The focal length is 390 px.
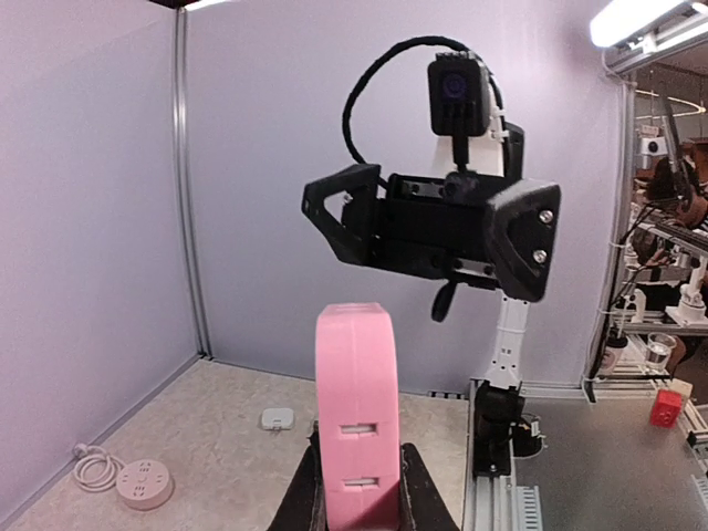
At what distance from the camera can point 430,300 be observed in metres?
0.86

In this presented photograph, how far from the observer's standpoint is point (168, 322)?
91.6 centimetres

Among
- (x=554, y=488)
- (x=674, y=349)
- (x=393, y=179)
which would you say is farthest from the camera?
(x=674, y=349)

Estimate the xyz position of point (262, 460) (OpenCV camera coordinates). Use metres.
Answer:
(-0.170, 0.357, 0.645)

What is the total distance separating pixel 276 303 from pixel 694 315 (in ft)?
4.48

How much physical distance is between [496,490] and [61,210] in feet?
3.02

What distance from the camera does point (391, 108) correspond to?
0.76 meters

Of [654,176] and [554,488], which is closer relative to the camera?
[554,488]

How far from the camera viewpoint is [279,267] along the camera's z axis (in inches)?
36.83

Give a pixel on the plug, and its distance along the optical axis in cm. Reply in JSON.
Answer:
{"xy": [81, 450], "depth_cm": 58.8}

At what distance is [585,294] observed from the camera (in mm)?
758

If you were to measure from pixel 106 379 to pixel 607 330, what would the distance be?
1.11 m

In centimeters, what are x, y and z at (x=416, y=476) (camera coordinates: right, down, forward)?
(1.3, 4.4, 7.3)

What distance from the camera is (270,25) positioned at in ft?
2.51

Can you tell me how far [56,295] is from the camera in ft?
1.91

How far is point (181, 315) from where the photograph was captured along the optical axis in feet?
3.20

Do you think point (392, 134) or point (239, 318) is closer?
point (392, 134)

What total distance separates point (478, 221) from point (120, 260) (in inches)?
30.86
